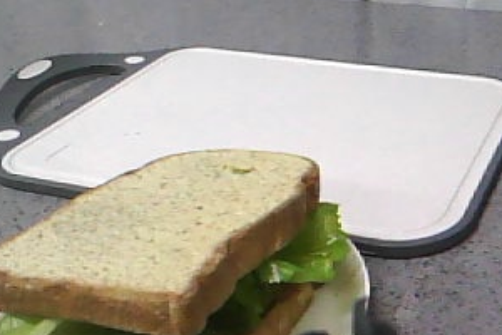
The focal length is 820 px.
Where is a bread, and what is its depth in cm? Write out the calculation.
Location: (149, 248)
Endpoints: (29, 314), (318, 182)
Apparent span = sqrt((318 - 29)**2 + (314 - 182)**2) = 318 px
Actual span ~ 13.4 cm
Depth = focal length * actual span / apparent span = 820 * 13.4 / 318 = 34.6 cm
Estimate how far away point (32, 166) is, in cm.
52.6
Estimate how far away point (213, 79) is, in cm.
64.6
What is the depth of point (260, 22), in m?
0.791
